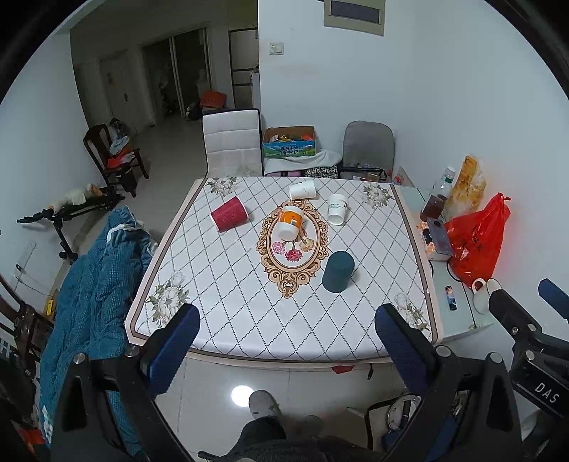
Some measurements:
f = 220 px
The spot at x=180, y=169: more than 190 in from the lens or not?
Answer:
nope
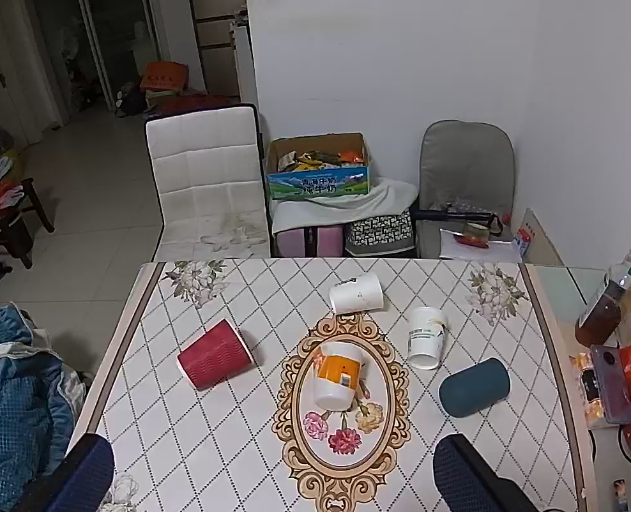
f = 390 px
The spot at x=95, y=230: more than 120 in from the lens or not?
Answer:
nope
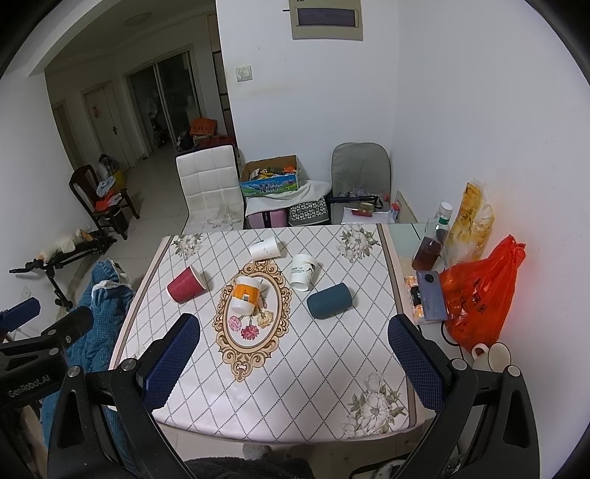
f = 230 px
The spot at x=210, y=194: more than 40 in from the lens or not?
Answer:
yep
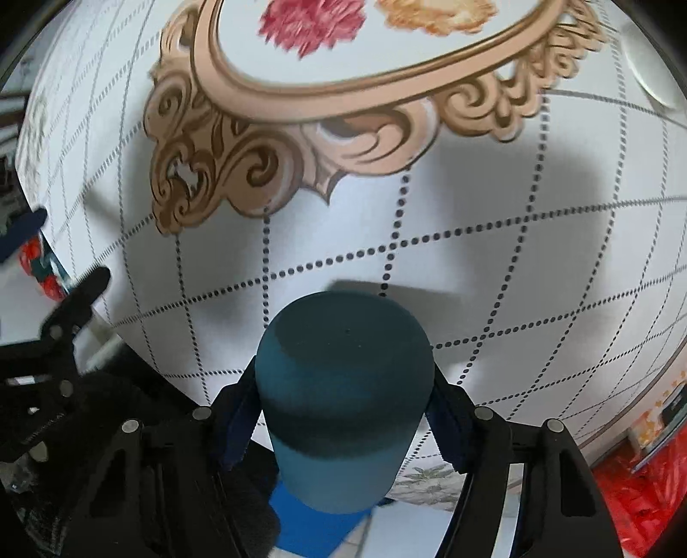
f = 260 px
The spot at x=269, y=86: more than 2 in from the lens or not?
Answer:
yep
